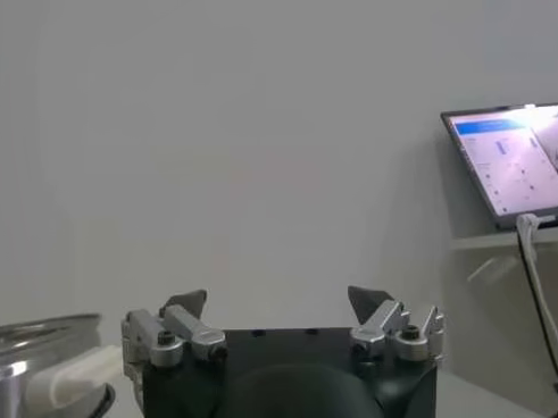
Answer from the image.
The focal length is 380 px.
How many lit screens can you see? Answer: Just one
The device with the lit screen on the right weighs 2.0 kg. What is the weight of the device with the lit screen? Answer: It weighs 2.0 kg.
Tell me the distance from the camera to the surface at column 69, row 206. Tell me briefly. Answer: Around 23.8 inches.
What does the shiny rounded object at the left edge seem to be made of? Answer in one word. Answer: Metal
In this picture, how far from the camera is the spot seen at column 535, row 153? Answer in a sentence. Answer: The spot seen at column 535, row 153 sits about 27.3 inches away.
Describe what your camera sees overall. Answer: Your open gripper is at the bottom, facing a plain pale wall. On the right, a lit screen is tilted on a ledge with a cable hanging near it. On the left, part of a shiny metal object with a white handle-like piece comes into view.
